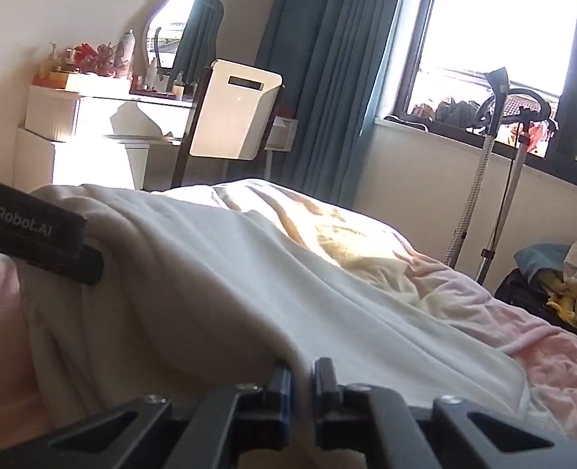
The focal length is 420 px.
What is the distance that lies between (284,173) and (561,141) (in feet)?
4.224

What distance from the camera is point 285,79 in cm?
199.2

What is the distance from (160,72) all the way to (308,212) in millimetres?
1240

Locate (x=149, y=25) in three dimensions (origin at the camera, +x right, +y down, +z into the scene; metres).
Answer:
(-0.537, -0.812, 1.430)

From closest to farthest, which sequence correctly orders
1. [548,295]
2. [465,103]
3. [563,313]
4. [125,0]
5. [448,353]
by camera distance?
[448,353], [563,313], [548,295], [125,0], [465,103]

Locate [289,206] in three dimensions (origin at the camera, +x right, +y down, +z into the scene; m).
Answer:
(0.001, -0.041, 0.621)

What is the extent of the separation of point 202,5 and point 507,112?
128.7cm

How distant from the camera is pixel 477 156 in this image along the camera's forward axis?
5.220 ft

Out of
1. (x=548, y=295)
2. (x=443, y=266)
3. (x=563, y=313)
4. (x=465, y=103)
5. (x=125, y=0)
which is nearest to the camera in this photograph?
(x=443, y=266)

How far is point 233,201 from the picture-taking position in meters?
0.594

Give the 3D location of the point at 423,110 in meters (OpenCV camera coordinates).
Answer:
(0.653, -0.616, 1.932)

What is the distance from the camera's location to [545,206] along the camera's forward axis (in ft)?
4.768

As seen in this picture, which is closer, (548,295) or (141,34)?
(548,295)

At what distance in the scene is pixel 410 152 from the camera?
1.758 metres

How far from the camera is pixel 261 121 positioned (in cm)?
149.2

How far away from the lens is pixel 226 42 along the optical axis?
6.129ft

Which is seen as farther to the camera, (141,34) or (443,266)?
(141,34)

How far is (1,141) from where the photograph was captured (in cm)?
120.1

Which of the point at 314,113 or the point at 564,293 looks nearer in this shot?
the point at 564,293

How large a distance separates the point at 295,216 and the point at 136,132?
0.867 metres

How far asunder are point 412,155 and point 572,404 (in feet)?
4.982

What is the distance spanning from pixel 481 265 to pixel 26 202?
1.381 meters

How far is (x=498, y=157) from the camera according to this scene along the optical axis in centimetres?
155.6
